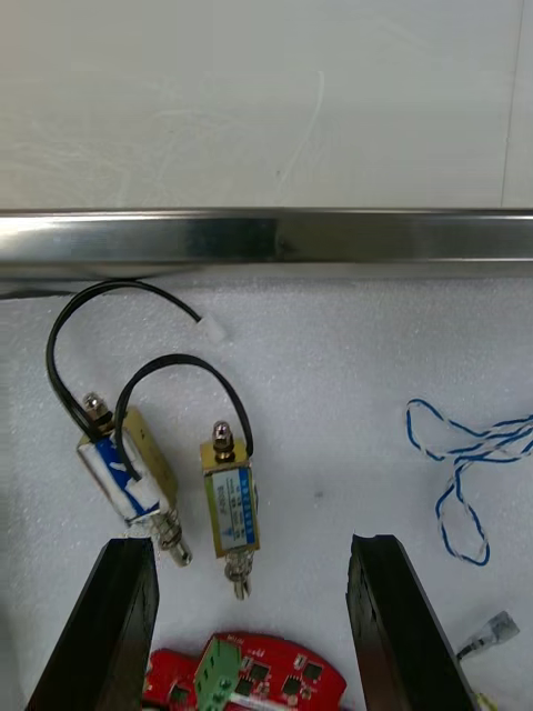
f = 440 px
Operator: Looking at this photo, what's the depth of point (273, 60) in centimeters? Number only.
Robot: 11.6
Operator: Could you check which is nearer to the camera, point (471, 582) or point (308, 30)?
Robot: point (308, 30)
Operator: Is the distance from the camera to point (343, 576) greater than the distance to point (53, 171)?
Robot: yes
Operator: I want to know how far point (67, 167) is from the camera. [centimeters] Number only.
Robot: 11.8
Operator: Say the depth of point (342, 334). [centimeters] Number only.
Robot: 13.1
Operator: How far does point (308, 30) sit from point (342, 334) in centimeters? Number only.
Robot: 8.3
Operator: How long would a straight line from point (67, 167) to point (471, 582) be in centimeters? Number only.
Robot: 18.9
